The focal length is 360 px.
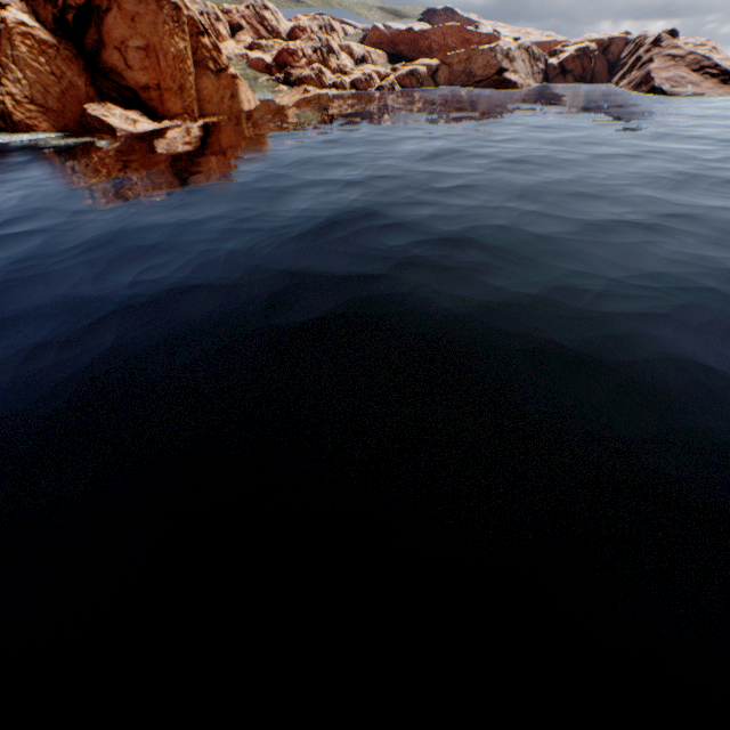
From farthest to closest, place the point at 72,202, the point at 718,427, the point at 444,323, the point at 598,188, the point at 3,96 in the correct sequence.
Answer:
the point at 3,96 → the point at 598,188 → the point at 72,202 → the point at 444,323 → the point at 718,427

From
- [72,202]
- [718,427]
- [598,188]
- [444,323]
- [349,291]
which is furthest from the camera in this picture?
[598,188]

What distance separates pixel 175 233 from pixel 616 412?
22871mm

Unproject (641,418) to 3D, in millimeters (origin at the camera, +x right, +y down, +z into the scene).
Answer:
(8081, 1550, 10664)

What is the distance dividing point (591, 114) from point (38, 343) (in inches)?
2865

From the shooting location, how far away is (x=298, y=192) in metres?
26.8

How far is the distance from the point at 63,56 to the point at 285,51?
161ft

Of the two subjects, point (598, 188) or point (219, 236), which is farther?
point (598, 188)

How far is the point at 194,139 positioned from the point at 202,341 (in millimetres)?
39453

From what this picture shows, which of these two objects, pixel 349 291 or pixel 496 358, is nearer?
pixel 496 358

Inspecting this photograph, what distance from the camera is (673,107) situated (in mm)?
61031

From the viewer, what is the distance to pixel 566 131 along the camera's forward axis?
44.8 m

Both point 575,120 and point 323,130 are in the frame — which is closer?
point 323,130

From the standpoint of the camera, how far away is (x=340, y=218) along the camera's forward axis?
22719mm

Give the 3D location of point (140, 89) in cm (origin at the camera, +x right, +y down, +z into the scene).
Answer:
(-2976, -3658, 4847)

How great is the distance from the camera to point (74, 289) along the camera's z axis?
16266 mm

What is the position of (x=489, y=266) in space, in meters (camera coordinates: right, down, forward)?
(6.13, -4.84, 17.92)

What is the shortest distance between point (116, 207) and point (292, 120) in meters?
36.7

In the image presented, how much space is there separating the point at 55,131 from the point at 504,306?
5683 cm

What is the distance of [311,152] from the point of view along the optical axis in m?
36.5

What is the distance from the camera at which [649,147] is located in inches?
1489

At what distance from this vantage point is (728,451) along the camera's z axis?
9.78 m

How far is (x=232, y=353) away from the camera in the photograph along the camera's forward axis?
12.9 metres
